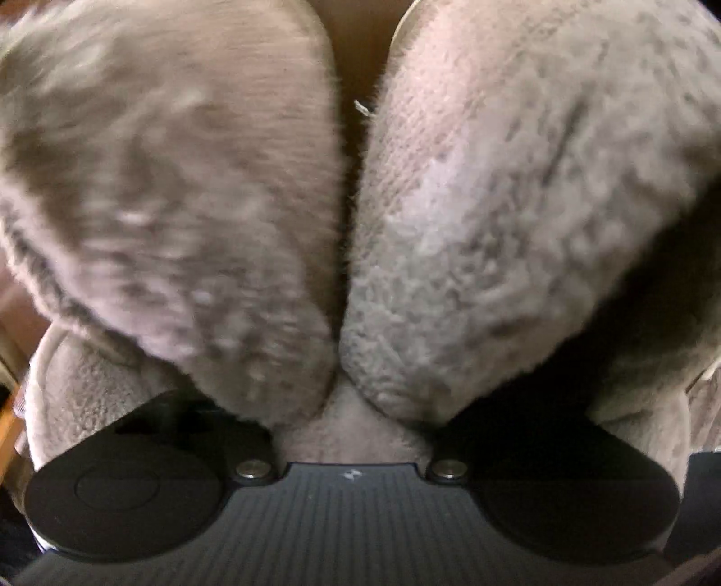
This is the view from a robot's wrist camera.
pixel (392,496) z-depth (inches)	2.1
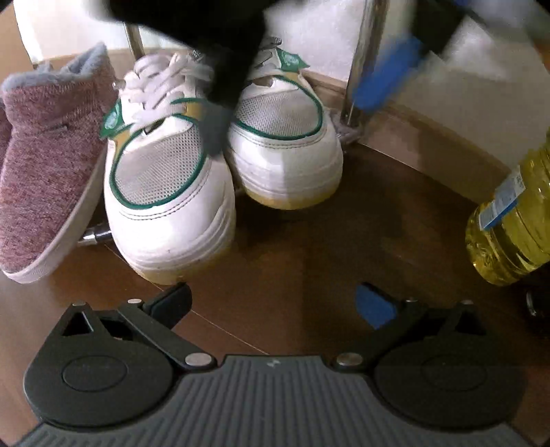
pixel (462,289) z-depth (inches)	8.2
